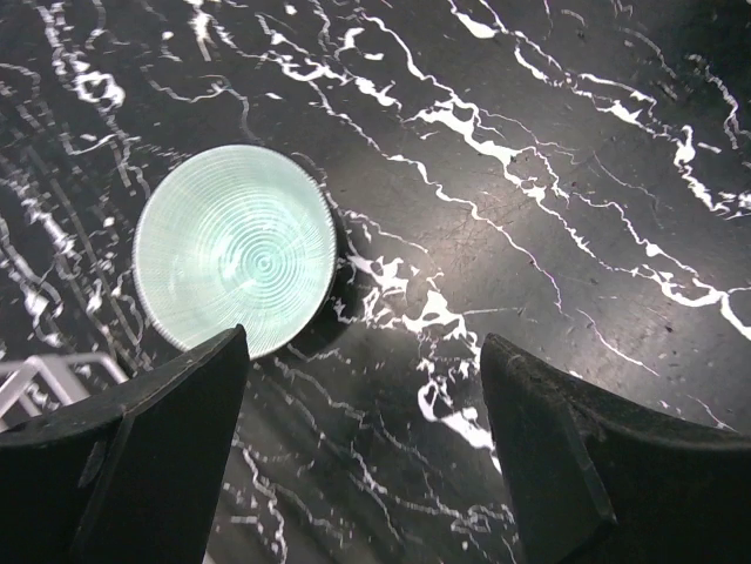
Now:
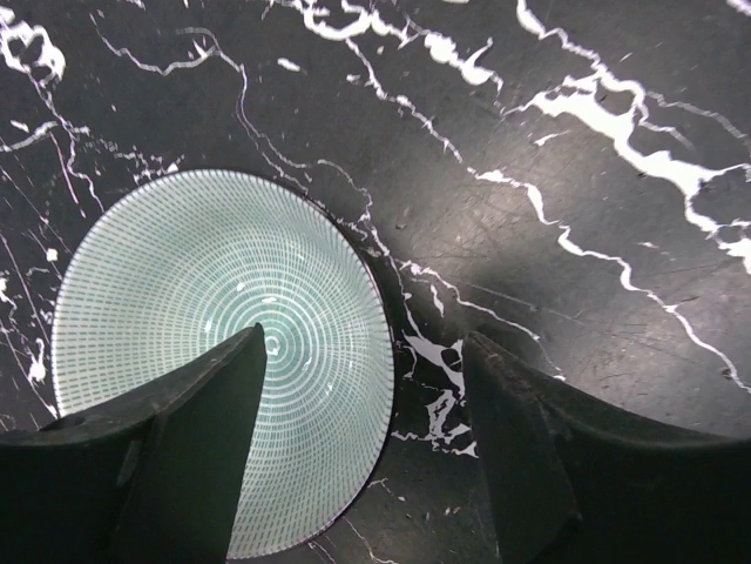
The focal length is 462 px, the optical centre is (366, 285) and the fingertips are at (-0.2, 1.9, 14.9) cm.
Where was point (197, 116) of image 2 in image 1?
[214, 128]
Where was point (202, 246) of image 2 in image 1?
[221, 200]
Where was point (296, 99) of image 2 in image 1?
[278, 116]
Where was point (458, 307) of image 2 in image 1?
[379, 236]
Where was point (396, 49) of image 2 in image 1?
[339, 87]
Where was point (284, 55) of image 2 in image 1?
[271, 90]
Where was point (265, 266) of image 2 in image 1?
[261, 212]
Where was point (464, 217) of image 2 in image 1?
[381, 183]
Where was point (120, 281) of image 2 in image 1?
[170, 225]
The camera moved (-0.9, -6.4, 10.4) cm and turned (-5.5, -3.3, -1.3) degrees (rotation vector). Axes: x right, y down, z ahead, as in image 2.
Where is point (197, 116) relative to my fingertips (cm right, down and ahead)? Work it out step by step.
Same point in image 1: (214, 128)
Lens distortion: small
With the camera's turn undone = (214, 128) rotated by (5.5, 3.3, 1.3) degrees = (242, 77)
Shift in x = 242 - 197 = 45 px
Pixels from centre = 242 - 366 = -124 px
Depth = (focal length * move right - pixels from centre * move ahead) / shift = (462 * (-0.9) - (-124) * 10.4) / 45 = (-415.8 - (-1289.6)) / 45 = 873.8 / 45 = 19.4 cm
Right of the camera = (x - centre x) * depth / focal length = (197 - 366) * 19.4 / 462 = -7.1 cm
Down from the camera = (y - centre y) * depth / focal length = (116 - 285) * 19.4 / 462 = -7.1 cm
From the fingertips = (right, down, depth) - fingertips = (-7.1, -7.1, 19.4) - (-0.2, 1.9, 14.9) = (-6.9, -9.0, 4.5) cm
Between the fingers? no
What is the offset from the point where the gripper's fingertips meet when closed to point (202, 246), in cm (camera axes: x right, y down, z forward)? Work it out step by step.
Same point in image 1: (221, 200)
Lens distortion: small
With the camera's turn undone = (221, 200) rotated by (5.5, 3.3, 1.3) degrees = (249, 152)
Shift in y = 152 - 246 = -94 px
Pixels from centre = 152 - 285 = -133 px
Depth = (focal length * move down - pixels from centre * move ahead) / shift = (462 * (-6.4) - (-133) * 10.4) / (-94) = (-2956.8 - (-1383.2)) / (-94) = -1573.6 / (-94) = 16.7 cm
Right of the camera = (x - centre x) * depth / focal length = (202 - 366) * 16.7 / 462 = -5.9 cm
Down from the camera = (y - centre y) * depth / focal length = (246 - 285) * 16.7 / 462 = -1.4 cm
From the fingertips = (right, down, depth) - fingertips = (-5.9, -1.4, 16.7) - (-0.2, 1.9, 14.9) = (-5.7, -3.3, 1.8) cm
Between the fingers? no
